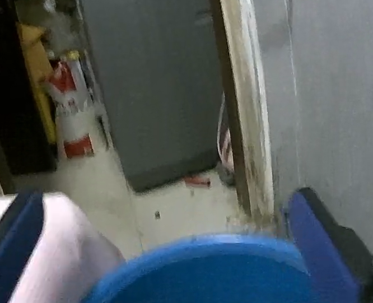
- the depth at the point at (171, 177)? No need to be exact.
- The distance between the lens and the point at (171, 177) is 129 cm.
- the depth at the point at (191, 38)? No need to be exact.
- The distance between the lens and the point at (191, 38) is 111 cm.
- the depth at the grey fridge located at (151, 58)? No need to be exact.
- The distance between the lens and the grey fridge located at (151, 58) is 109 cm.
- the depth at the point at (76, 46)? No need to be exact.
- The distance between the lens and the point at (76, 46) is 159 cm.
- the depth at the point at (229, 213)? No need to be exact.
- The distance between the lens and the point at (229, 213) is 110 cm.
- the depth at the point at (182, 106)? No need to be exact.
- The distance between the lens and the point at (182, 106) is 119 cm.
